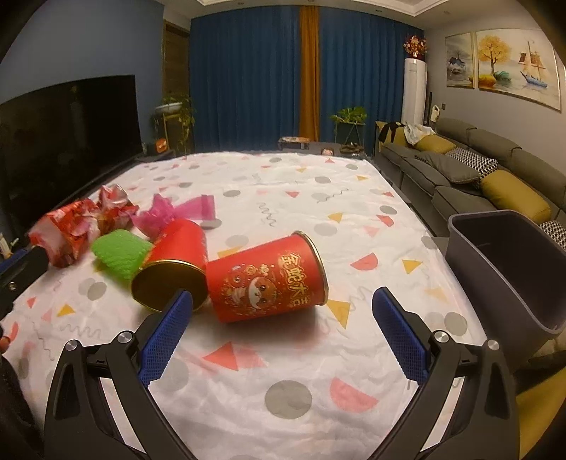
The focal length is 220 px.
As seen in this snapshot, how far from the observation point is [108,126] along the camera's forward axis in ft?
3.90

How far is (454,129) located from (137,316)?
2.85 m

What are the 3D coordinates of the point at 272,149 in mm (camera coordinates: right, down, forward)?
(-143, -1229, 3123)

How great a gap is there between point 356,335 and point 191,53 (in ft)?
12.39

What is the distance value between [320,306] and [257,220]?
16.1cm

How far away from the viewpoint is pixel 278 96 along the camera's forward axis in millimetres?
2684

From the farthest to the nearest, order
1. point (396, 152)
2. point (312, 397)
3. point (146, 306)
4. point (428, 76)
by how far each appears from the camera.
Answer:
point (428, 76)
point (396, 152)
point (146, 306)
point (312, 397)

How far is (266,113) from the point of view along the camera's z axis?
9.284 ft

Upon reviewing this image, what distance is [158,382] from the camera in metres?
0.12

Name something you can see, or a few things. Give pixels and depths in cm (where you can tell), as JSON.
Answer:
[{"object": "gold-rimmed cup", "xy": [175, 264], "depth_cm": 14.9}, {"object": "grey bin", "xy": [509, 269]}, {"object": "printed cup", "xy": [266, 277], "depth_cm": 14.7}]

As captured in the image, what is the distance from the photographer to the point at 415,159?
5.379ft

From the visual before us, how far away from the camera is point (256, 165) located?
51.8 centimetres

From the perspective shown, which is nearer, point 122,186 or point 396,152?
point 122,186

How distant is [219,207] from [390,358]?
0.31m

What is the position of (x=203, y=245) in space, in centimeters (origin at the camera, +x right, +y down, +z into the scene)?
(-7.4, 1.3, 19.8)

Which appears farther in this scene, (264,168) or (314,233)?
(264,168)

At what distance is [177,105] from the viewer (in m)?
1.84

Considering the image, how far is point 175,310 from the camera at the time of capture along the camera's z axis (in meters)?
0.09
